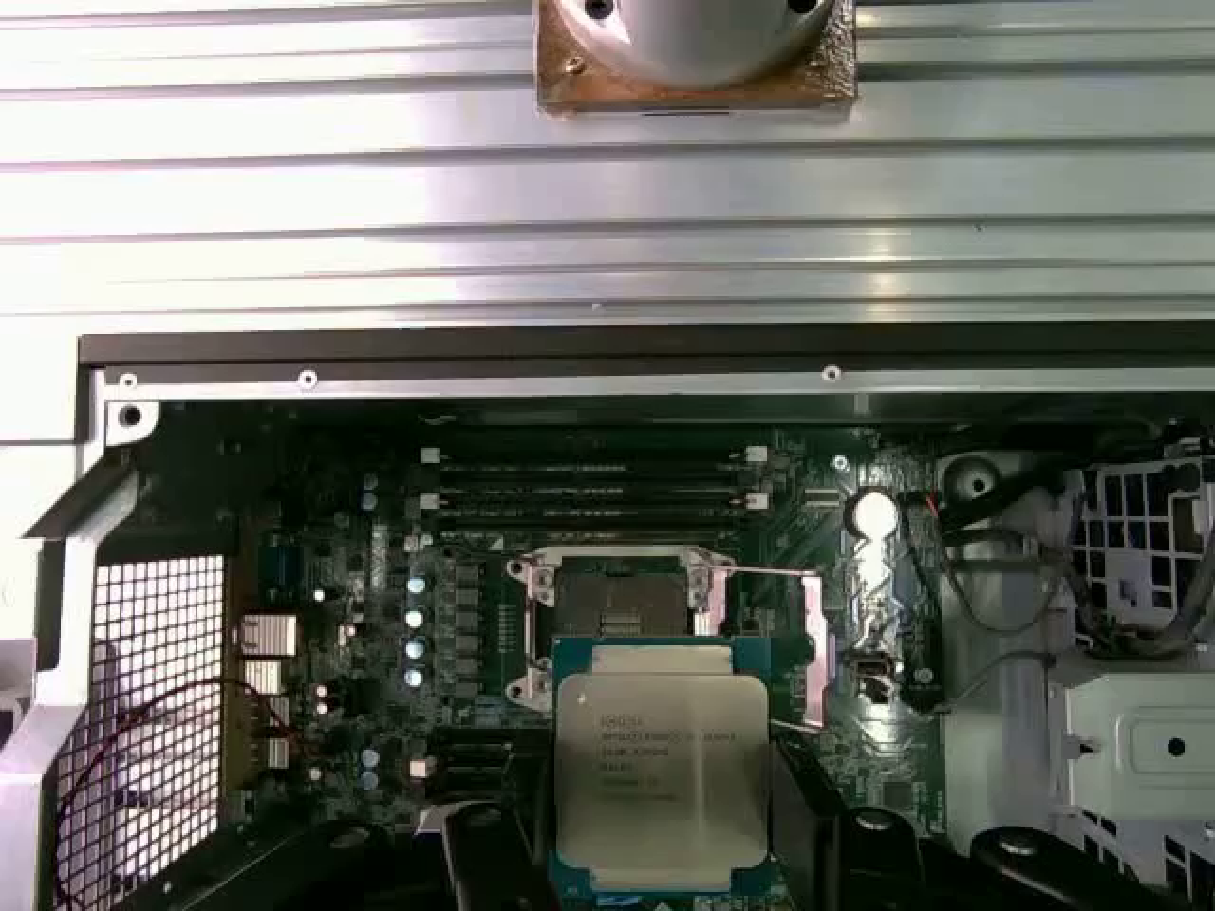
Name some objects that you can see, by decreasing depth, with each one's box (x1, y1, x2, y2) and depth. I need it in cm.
1. copper metal block: [535, 0, 858, 116]; 36.9 cm
2. green motherboard: [241, 423, 945, 837]; 33.8 cm
3. metal CPU socket: [554, 672, 769, 892]; 14.5 cm

